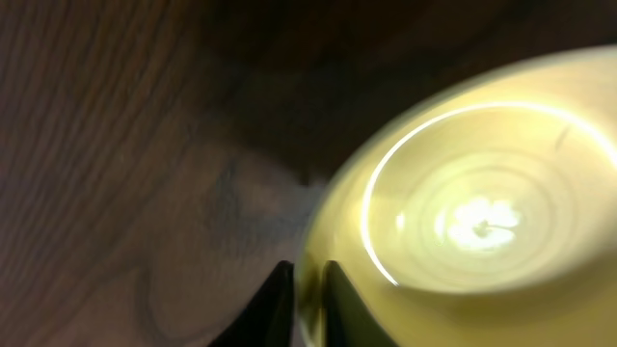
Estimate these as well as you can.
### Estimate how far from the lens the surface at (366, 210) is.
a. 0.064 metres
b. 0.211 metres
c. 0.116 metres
c

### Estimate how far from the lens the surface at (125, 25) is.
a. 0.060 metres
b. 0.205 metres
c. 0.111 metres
c

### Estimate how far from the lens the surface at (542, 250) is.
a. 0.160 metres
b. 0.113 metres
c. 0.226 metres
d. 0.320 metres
b

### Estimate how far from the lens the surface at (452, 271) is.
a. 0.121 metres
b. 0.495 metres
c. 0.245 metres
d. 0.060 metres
a

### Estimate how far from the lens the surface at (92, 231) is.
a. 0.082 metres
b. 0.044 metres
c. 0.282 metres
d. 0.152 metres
d

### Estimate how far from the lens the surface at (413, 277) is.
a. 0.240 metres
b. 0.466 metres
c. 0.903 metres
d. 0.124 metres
d

